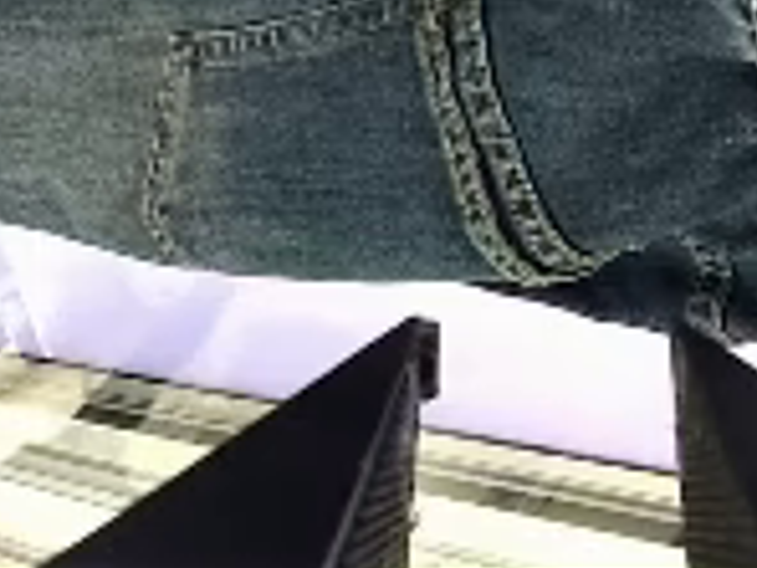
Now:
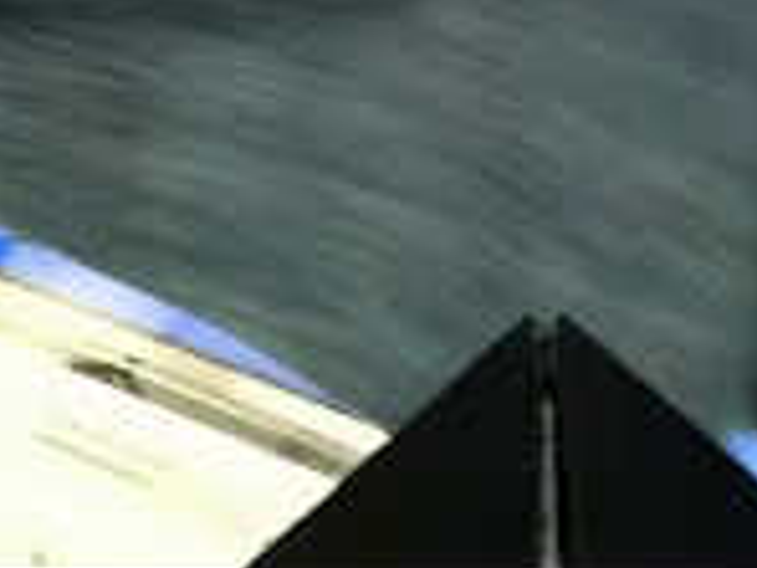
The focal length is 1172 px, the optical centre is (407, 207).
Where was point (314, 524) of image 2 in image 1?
on the gripper
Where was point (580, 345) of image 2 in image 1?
on the gripper
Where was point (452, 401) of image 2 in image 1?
on the gripper
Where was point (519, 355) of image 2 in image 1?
on the gripper
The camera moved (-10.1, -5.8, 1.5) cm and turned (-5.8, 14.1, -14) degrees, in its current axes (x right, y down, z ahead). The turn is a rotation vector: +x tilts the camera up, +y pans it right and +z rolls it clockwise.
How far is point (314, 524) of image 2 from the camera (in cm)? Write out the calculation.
Same point in image 1: it moves with the camera, so can't triangulate
Depth by eye ≈ 10.6 cm
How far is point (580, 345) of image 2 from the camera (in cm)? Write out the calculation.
Same point in image 1: it moves with the camera, so can't triangulate
Depth by eye ≈ 15.3 cm
